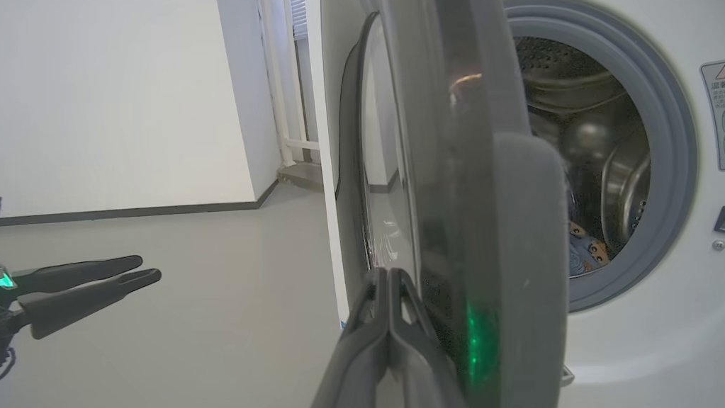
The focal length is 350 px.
**Question:** From the camera's viewpoint, is pixel [664, 229] closer in than pixel [129, 149]? (Y/N)
**Answer:** Y.

**Question:** Could you figure out which of pixel [653, 78] and pixel [134, 359] is farther away? Tell me briefly.
**Answer:** When pixel [653, 78] and pixel [134, 359] are compared by camera distance, the farther is pixel [134, 359].

**Question:** depth from camera for pixel [680, 88]
Tell me briefly.
**Answer:** Pixel [680, 88] is at a depth of 24.2 cm.

